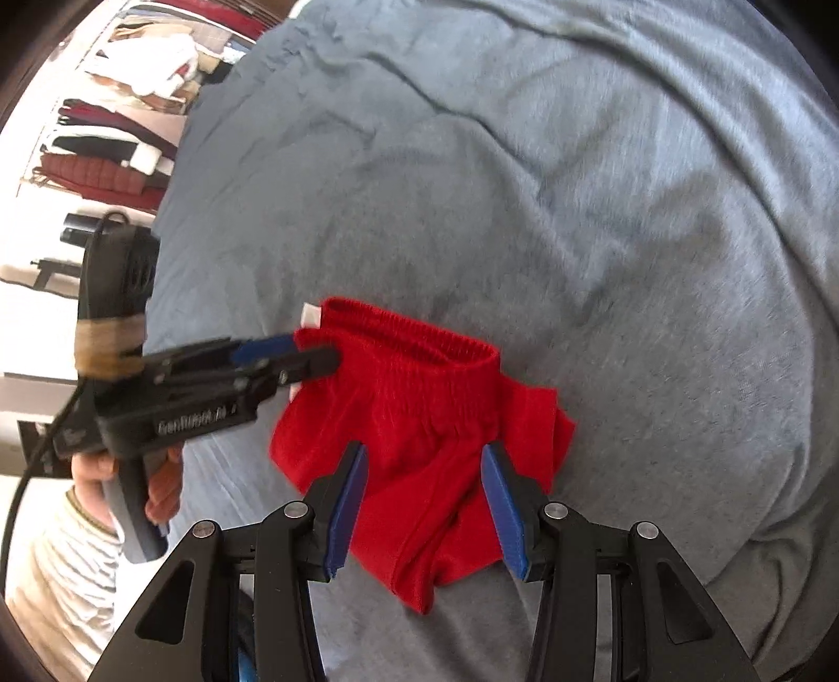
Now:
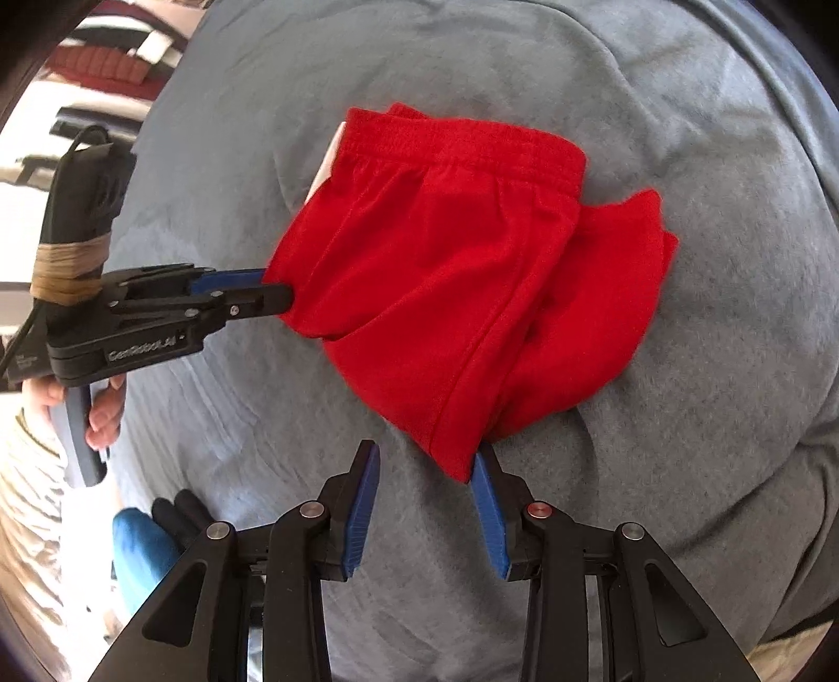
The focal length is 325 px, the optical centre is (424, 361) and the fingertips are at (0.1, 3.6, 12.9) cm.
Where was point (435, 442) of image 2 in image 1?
[394, 584]
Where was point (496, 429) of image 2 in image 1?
[436, 582]
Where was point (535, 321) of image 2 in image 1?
[457, 512]
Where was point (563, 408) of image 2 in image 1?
[483, 565]
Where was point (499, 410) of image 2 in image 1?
[434, 574]
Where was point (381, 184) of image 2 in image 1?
[343, 405]
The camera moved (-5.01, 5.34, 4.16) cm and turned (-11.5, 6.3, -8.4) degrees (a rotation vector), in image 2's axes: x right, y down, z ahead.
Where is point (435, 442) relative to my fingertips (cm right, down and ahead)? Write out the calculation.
In image 1: (394, 584)
Lens distortion: too large to triangulate
Estimated depth ≈ 11.9 cm
Right of the camera = (x − centre x) × depth / focal length = (435 − 424) × 11.9 / 325 = 0.4 cm
Down from the camera = (y − centre y) × depth / focal length = (442 − 361) × 11.9 / 325 = 3.0 cm
Offset = (right, down, depth) − fingertips = (0.4, 3.0, 11.9) − (0.1, 3.6, 12.9) = (0.3, -0.6, -1.0) cm
Between the fingers? yes
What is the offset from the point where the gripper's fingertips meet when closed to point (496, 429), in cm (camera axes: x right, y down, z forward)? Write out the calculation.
In image 1: (436, 582)
Lens distortion: large, but it mostly cancels out here
With the camera's turn undone = (436, 582) rotated by (11.5, -6.3, 8.4) degrees = (376, 495)
Parallax in x = 376 − 496 = -120 px
Pixels from centre = 376 − 424 = -48 px
Depth = (focal length × move right − pixels from centre × move ahead) / parallax = (325 × (-5.01) − (-48) × 4.16) / (-120) = (-1628.25 − (-199.68)) / (-120) = -1428.57 / (-120) = 11.9 cm
Right of the camera = (x − centre x) × depth / focal length = (496 − 424) × 11.9 / 325 = 2.6 cm
Down from the camera = (y − centre y) × depth / focal length = (429 − 361) × 11.9 / 325 = 2.5 cm
Offset = (right, down, depth) − fingertips = (2.6, 2.5, 11.9) − (0.1, 3.6, 12.9) = (2.5, -1.1, -1.0) cm
Between the fingers? maybe
